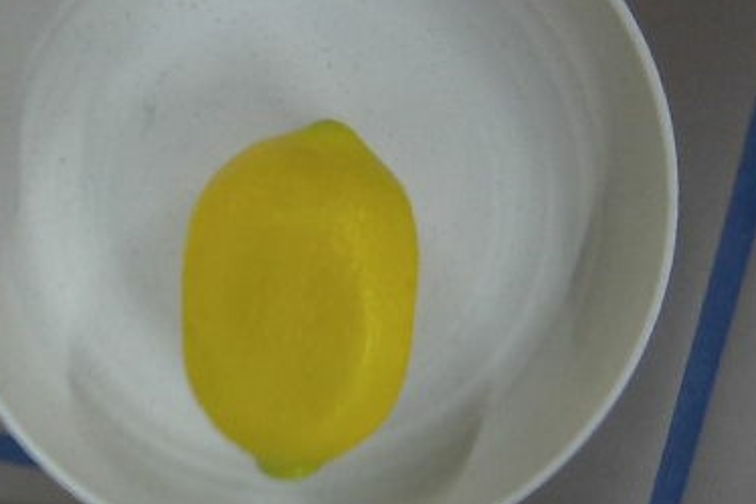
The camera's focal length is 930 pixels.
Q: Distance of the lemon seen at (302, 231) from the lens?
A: 21.8cm
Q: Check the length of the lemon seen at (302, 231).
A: 8.7cm
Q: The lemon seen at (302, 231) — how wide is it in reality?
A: 5.7cm
